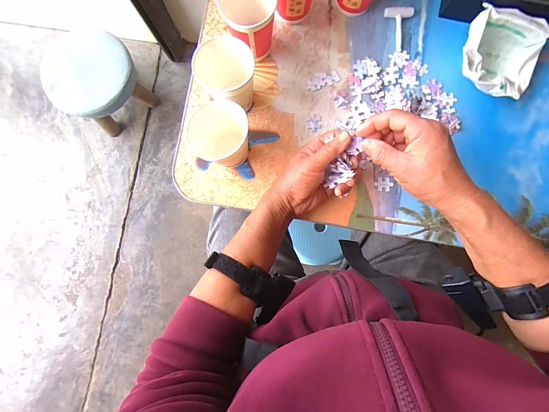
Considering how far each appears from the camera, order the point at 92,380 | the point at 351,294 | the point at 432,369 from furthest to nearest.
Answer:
the point at 92,380 → the point at 351,294 → the point at 432,369

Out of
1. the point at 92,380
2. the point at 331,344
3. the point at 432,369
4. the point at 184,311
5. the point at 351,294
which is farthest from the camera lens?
the point at 92,380

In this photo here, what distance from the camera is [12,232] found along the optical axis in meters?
0.91

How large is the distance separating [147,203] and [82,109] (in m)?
0.33

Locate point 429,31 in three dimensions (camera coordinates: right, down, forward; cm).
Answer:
(23.4, -26.4, 40.6)

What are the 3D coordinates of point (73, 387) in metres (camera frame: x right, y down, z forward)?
(-0.624, 0.565, 0.836)

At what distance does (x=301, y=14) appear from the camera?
0.39 meters

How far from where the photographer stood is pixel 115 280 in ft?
2.85

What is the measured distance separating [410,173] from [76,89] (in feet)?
3.08

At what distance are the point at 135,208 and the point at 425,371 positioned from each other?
0.91 meters

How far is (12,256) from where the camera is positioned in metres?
0.88

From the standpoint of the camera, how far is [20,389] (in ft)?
2.75

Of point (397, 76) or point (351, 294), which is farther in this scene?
point (397, 76)

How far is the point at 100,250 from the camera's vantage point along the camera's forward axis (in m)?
0.87

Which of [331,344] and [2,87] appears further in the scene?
[2,87]

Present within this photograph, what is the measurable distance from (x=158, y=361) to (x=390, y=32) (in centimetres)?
52.5

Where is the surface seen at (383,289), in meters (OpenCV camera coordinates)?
(0.123, 0.095, 0.303)

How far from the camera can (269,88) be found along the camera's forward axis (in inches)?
15.91

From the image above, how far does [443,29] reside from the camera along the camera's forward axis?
406 mm

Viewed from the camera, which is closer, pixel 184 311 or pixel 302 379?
pixel 302 379

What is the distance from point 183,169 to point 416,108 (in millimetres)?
349

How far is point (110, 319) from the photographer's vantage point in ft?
2.84

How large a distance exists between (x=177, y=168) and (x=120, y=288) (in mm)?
673
